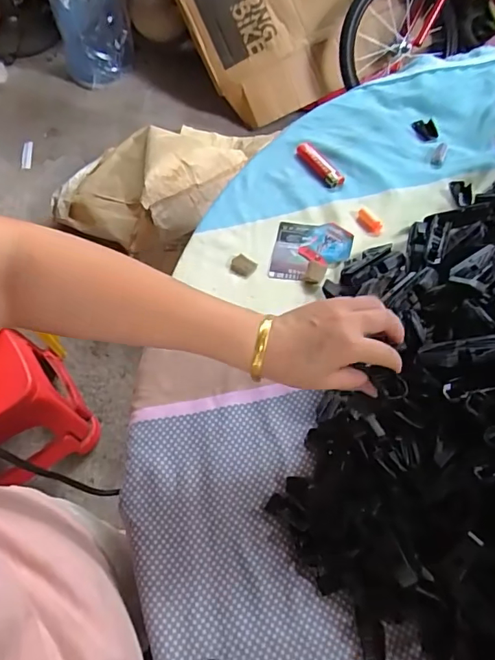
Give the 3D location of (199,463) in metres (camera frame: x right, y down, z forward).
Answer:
(-0.044, 0.125, 0.459)

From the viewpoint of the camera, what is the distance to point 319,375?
400mm

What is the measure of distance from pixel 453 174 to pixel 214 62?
1625 mm

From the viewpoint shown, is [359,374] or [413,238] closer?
[359,374]

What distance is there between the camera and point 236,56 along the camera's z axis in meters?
1.98

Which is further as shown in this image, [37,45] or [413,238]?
[37,45]

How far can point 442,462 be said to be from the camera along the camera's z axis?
1.403ft

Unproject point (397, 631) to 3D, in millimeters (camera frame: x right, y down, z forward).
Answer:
(119, 240, 391)

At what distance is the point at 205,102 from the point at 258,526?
2292 mm

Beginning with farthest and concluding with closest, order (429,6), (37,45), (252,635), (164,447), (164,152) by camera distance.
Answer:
(37,45) → (429,6) → (164,152) → (164,447) → (252,635)

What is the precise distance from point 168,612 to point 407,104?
70.8cm

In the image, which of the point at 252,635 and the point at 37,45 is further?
the point at 37,45

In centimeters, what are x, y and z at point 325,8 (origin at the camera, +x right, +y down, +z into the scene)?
(34.8, -143.3, 219.0)

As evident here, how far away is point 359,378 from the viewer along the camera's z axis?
415 mm

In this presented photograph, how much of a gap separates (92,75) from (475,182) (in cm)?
208.5

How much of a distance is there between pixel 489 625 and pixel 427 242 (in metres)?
0.37

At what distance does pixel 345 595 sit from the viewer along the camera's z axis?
0.40 meters

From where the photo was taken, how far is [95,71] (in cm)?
217.2

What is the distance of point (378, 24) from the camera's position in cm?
181.9

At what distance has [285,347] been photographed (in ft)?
1.29

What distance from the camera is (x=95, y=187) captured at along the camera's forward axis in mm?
1622

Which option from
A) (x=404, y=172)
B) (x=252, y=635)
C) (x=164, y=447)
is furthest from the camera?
(x=404, y=172)

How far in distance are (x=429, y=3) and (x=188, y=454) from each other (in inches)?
83.28
